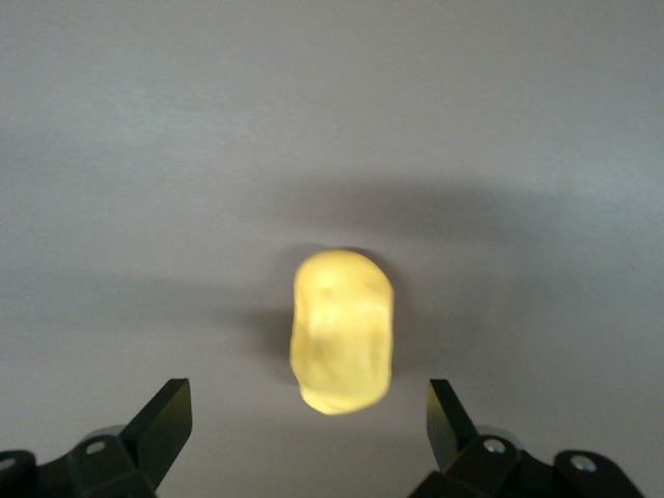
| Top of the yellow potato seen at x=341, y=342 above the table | 57 millimetres |
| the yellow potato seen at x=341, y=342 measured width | 46 millimetres |
